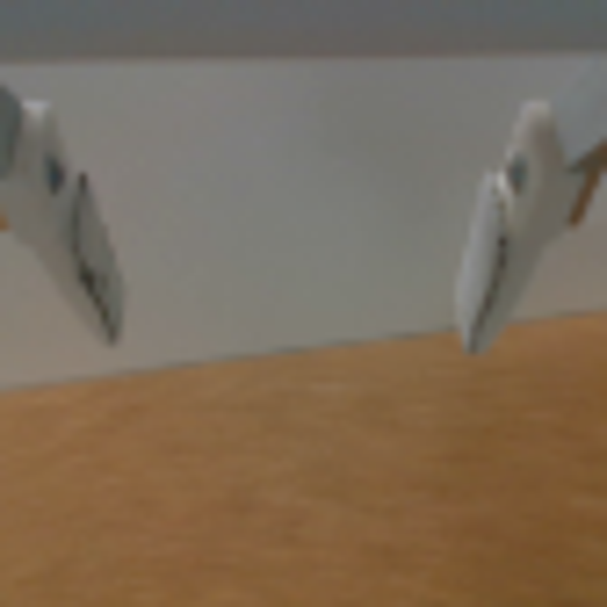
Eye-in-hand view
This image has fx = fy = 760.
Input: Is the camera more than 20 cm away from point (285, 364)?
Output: yes
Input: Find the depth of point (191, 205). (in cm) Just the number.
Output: 44.1
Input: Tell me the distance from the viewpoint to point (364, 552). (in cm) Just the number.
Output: 38.5
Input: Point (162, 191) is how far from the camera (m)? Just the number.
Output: 0.436
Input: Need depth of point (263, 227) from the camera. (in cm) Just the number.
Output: 44.8
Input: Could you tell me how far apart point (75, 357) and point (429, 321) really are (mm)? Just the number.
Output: 226
